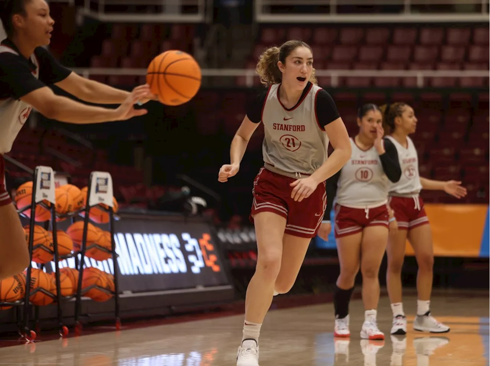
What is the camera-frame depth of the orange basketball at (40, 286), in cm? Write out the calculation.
Opposite edges: (40, 269), (40, 305)
Physical span across the line of sight ~ 32.2 cm
Span in pixels = 305 - 269 = 36 px
Focal length ~ 1360 px
Depth = focal length * physical span / span in pixels = 1360 * 32.2 / 36 = 1216.4 cm
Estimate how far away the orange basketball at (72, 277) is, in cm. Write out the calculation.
Opposite edges: (61, 268), (75, 292)
Physical span across the line of sight ~ 26.8 cm
Span in pixels = sqrt((75 - 61)**2 + (292 - 268)**2) = 28 px
Depth = focal length * physical span / span in pixels = 1360 * 26.8 / 28 = 1301.7 cm
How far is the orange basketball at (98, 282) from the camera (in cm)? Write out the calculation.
Opposite edges: (97, 268), (97, 301)
Physical span across the line of sight ~ 31.9 cm
Span in pixels = 301 - 268 = 33 px
Depth = focal length * physical span / span in pixels = 1360 * 31.9 / 33 = 1314.7 cm
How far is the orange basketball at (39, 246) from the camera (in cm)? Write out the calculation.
Opposite edges: (36, 224), (46, 263)
Physical span across the line of sight ~ 35.4 cm
Span in pixels = sqrt((46 - 36)**2 + (263 - 224)**2) = 40 px
Depth = focal length * physical span / span in pixels = 1360 * 35.4 / 40 = 1203.6 cm
